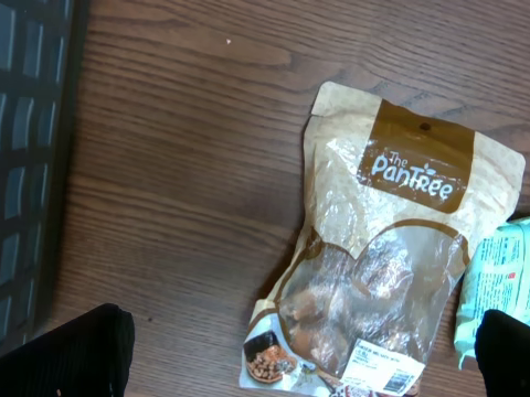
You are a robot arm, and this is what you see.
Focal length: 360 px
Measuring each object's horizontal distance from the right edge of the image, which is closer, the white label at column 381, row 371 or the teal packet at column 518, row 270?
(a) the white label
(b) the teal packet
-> (b)
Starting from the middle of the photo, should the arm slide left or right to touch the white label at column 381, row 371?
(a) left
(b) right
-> (b)
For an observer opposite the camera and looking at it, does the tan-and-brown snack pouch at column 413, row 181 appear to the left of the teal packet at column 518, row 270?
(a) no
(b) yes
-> (a)
